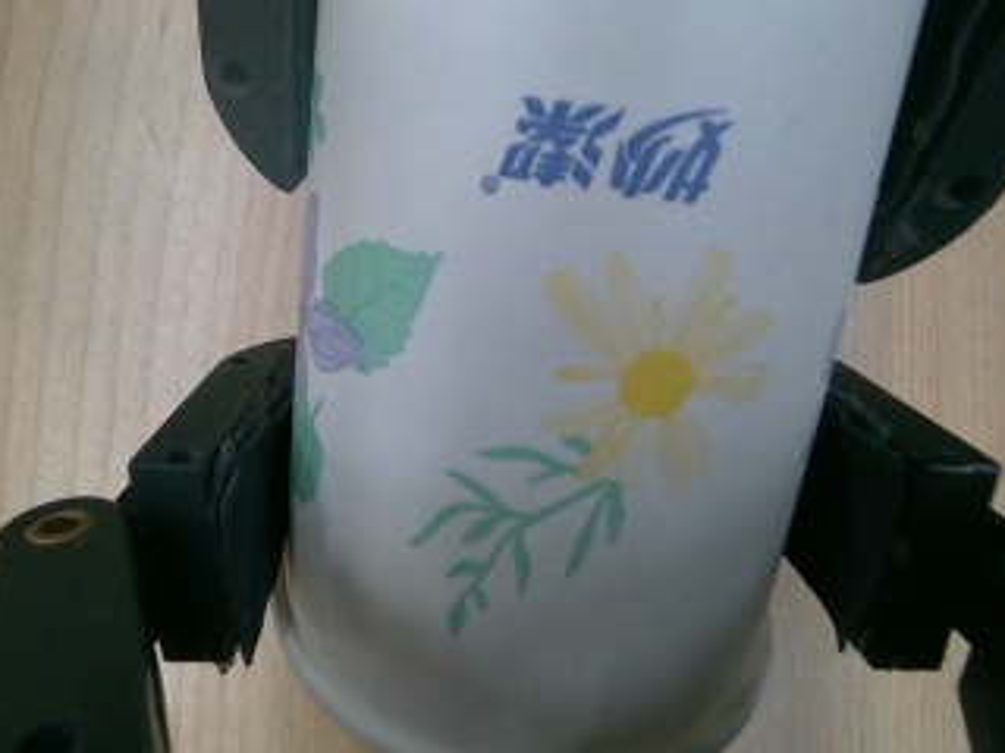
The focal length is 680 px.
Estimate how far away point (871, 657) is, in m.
0.06
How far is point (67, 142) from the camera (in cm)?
14.2
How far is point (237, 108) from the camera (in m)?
0.06
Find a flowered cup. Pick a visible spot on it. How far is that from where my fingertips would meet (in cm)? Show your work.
Where the fingertips would meet: pixel (510, 422), depth ≈ 11.4 cm
Flowered cup: pixel (598, 164), depth ≈ 4.2 cm
Ahead = object depth - fingertip depth = 4.2 - 11.4 = -7.2 cm
Right of the fingertips ≈ 0.0 cm
Down from the fingertips ≈ -2.1 cm
Total distance = √(ahead² + right² + down²) = √((-7.2)² + 0.0² + (-2.1)²) = 7.5 cm
